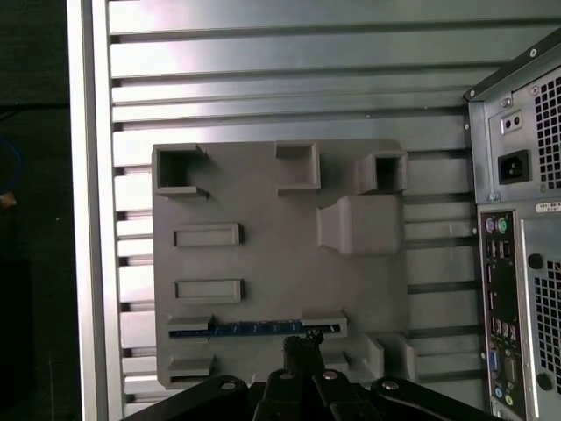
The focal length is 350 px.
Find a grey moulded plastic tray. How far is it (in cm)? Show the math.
Position in the image: (279, 236)
Endpoints: (154, 266), (403, 259)
Span in the image = sqrt((403 - 154)**2 + (266 - 259)**2) = 249 px
Real span ~ 21.4 cm
Depth = focal length * real span / span in the image = 350 * 21.4 / 249 = 30.1 cm
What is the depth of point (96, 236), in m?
0.304
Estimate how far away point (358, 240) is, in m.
0.161
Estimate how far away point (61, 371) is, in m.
1.057
